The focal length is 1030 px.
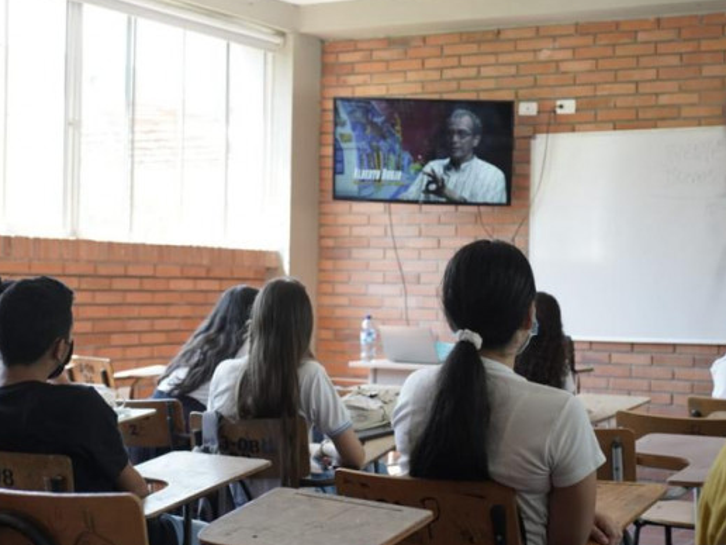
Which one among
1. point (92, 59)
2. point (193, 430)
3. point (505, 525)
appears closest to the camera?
point (505, 525)

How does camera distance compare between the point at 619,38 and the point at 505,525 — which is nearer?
the point at 505,525

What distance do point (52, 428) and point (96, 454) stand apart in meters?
0.11

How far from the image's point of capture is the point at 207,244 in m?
7.19

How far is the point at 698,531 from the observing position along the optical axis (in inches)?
58.3

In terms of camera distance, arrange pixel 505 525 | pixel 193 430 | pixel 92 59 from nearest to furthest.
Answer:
pixel 505 525, pixel 193 430, pixel 92 59

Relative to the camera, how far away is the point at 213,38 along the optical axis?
23.7 ft

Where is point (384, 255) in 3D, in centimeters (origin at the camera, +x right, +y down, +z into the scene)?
(16, -12, 749)

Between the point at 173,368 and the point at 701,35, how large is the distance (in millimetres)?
4396

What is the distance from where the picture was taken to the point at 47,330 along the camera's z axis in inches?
92.0

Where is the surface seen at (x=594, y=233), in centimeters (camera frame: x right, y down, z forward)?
(153, -26, 677)

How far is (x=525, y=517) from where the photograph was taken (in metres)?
2.14

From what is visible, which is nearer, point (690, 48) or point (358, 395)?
point (358, 395)

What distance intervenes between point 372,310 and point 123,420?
4356mm

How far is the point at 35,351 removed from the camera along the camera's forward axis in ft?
7.60

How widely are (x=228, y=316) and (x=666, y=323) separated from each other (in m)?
3.73

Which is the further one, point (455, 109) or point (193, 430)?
point (455, 109)

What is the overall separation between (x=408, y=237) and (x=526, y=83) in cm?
135

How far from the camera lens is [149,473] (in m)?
2.34

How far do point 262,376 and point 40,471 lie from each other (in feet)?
3.39

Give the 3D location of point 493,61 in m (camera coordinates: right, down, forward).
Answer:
(0.90, -1.46, 7.16)

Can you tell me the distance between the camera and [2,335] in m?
2.32

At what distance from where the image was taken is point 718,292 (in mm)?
682
